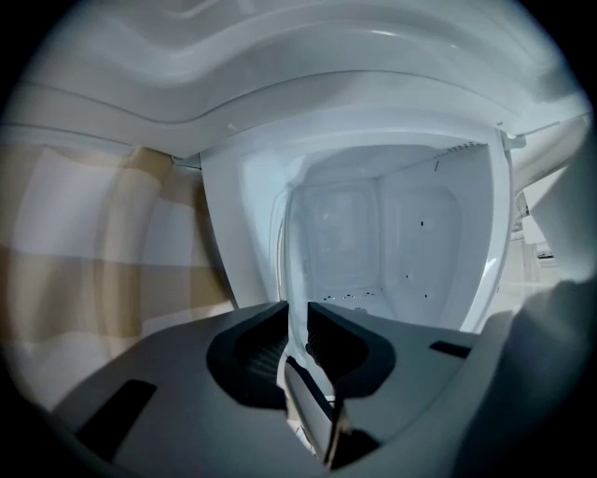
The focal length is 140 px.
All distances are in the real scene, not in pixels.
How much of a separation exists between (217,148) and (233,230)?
0.05 m

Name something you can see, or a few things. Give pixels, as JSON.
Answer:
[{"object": "turntable plate", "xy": [291, 251]}]

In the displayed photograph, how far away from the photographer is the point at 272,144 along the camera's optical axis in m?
0.07

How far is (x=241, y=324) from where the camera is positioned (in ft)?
0.22

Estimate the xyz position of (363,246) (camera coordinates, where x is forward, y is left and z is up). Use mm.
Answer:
(332, -160, -22)

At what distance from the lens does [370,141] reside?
7.0cm

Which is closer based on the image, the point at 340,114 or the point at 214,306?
the point at 340,114

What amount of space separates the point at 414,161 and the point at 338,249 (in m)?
0.26

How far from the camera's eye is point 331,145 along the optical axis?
2.89 inches

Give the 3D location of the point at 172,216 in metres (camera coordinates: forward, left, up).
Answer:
(0.066, 0.074, 0.012)

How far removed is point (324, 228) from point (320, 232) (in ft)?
0.05

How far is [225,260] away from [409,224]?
0.27 meters

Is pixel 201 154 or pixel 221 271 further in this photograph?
pixel 221 271

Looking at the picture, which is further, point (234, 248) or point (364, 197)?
point (364, 197)

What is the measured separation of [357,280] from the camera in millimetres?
348

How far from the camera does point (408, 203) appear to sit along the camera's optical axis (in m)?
0.19

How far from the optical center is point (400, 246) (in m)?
0.24

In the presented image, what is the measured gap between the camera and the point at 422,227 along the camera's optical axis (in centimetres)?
17.1
